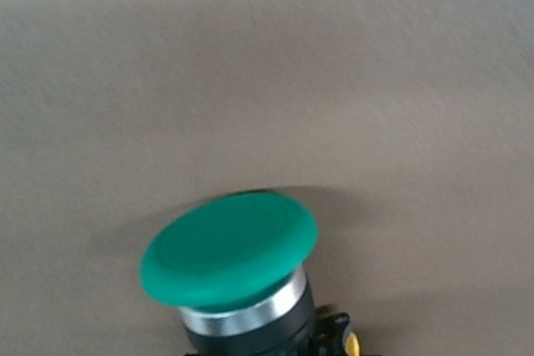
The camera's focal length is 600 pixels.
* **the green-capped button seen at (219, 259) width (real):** 1.5in
